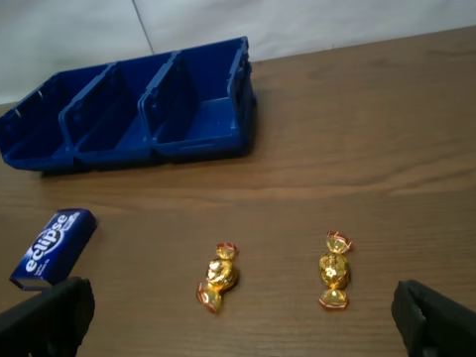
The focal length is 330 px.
Query: After a quarter turn to the right, which edge would the tray at (x=129, y=104) be closer to, the top or bottom?
1: bottom 2: top
Result: 2: top
Query: Where would you grab the tray at (x=129, y=104), its left or right side, to pull it out toward the nearest side edge of the image?
1: right 2: left
Result: 2: left
Query: Where should a highlight box go to cover the blue box at (x=52, y=247), left or right?
1: left 2: right
Result: 1: left
